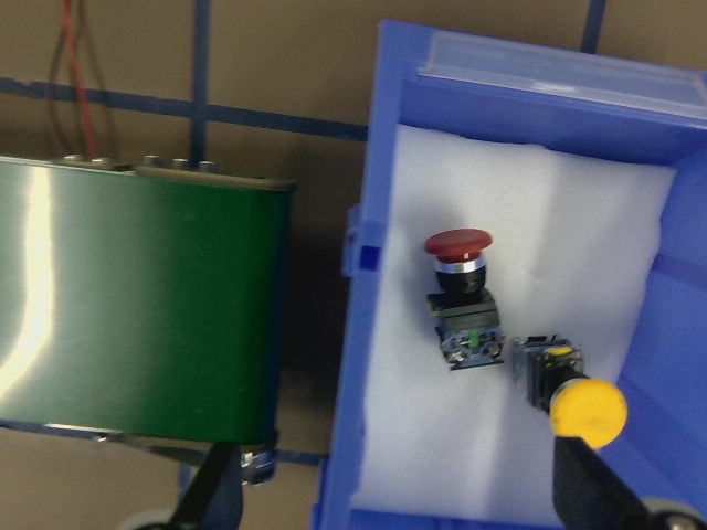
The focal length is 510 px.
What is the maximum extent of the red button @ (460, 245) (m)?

0.036 m

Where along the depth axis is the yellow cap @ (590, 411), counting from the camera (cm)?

25.8 cm

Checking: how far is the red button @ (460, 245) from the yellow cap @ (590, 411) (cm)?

10.7 cm

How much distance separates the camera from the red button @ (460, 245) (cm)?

28.4 cm

